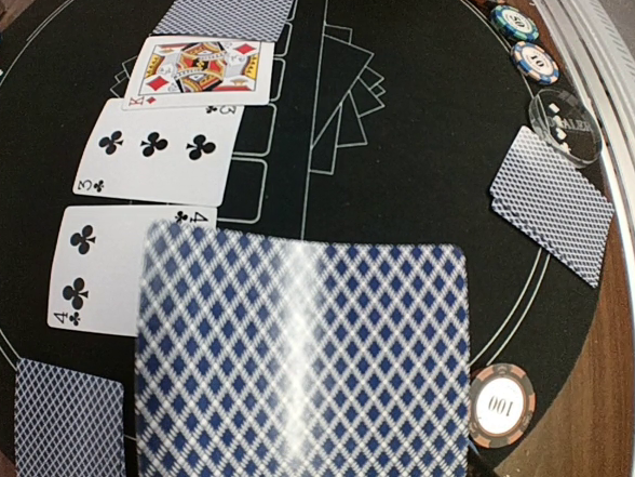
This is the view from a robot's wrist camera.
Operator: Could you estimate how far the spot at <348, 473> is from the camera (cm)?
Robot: 5.4
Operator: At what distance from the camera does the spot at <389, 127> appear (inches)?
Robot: 7.3
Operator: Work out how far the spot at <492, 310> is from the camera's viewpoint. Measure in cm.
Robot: 16.0
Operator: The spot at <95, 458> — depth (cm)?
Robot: 12.2
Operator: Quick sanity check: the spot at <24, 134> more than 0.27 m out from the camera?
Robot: no
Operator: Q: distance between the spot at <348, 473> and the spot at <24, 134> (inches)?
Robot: 9.6
